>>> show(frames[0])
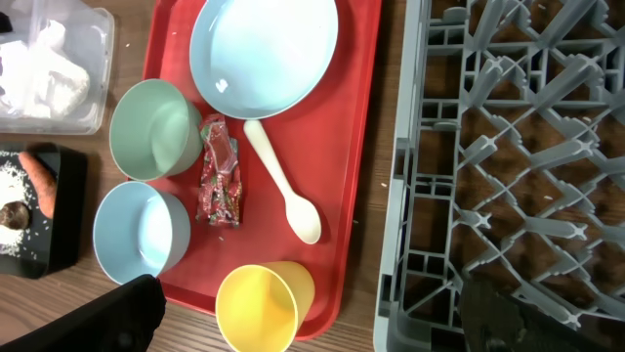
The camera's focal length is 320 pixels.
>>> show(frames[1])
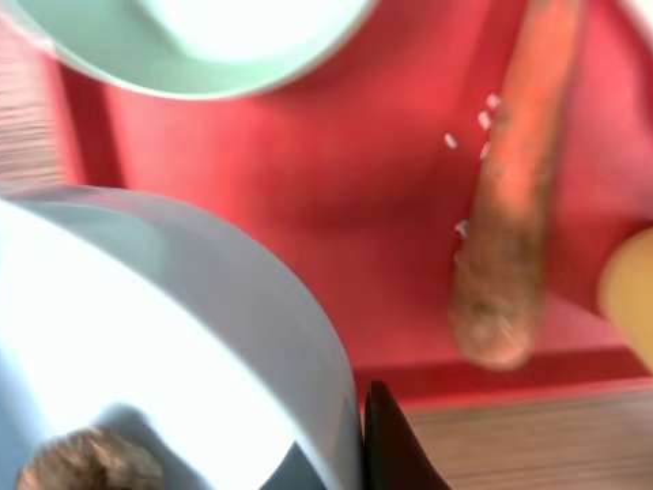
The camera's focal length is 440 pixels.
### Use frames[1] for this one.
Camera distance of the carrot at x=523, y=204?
Approximately 154mm.

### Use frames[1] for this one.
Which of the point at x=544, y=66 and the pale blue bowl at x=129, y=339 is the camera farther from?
The point at x=544, y=66.

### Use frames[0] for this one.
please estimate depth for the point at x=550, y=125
Approximately 278mm.

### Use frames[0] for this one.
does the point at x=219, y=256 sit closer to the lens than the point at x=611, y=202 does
No.

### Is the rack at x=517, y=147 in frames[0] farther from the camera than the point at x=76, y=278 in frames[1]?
Yes.

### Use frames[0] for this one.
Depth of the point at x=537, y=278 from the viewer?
Approximately 261mm.

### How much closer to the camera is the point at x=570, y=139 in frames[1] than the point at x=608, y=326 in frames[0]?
81mm.

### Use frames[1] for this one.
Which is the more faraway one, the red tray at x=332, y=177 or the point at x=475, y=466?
The point at x=475, y=466.

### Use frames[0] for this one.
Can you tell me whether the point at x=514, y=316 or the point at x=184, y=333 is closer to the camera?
The point at x=514, y=316.

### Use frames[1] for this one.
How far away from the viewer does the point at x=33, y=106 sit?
Approximately 175mm.

